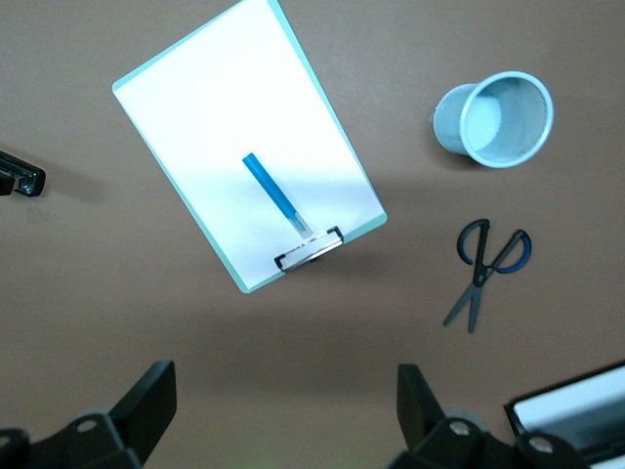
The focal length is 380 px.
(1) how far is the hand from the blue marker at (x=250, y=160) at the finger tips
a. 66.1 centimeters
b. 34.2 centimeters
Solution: b.
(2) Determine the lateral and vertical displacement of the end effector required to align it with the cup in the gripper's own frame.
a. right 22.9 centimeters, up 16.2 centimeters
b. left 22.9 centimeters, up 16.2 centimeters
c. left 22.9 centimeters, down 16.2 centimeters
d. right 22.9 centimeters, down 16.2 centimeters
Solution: a.
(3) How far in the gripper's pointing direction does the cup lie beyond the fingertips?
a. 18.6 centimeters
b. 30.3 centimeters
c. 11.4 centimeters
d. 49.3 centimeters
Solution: b.
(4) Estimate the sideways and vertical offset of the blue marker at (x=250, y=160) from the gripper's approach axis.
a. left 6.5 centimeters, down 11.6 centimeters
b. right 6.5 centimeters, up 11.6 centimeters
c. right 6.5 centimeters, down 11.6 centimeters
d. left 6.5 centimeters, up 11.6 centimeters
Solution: d.
